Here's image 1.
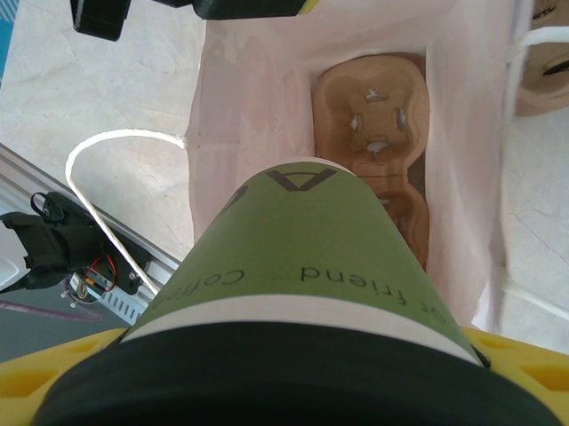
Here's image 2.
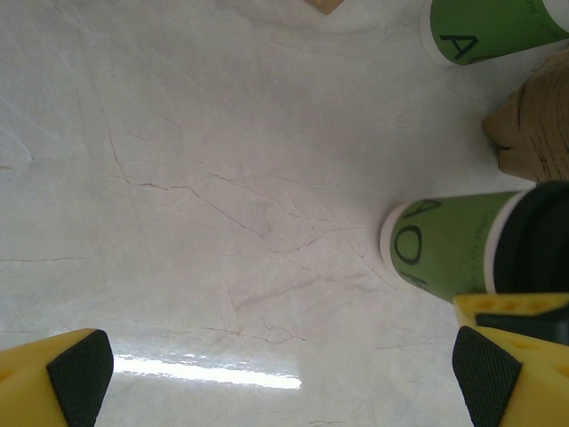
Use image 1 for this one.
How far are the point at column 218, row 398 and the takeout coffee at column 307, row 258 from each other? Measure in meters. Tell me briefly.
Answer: My estimate is 0.030 metres.
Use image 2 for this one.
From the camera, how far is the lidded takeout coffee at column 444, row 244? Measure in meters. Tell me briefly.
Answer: Around 0.203 metres.
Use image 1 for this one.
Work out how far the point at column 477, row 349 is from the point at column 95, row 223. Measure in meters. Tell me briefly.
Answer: Best guess: 0.527 metres.
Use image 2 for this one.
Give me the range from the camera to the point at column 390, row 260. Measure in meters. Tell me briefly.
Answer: Roughly 0.267 metres from the viewpoint.
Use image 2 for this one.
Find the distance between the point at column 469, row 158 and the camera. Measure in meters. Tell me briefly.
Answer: Its depth is about 0.309 metres.
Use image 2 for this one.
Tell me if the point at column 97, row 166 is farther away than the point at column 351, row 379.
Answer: no
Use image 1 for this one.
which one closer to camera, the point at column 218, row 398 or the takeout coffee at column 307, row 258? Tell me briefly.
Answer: The point at column 218, row 398, I think.
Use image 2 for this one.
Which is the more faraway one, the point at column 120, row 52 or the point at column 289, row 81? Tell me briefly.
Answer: The point at column 289, row 81, by depth.
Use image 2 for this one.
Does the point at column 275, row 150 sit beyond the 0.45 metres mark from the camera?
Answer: no
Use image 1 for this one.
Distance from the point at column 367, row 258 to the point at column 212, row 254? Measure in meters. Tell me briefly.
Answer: About 0.032 metres, straight-line.
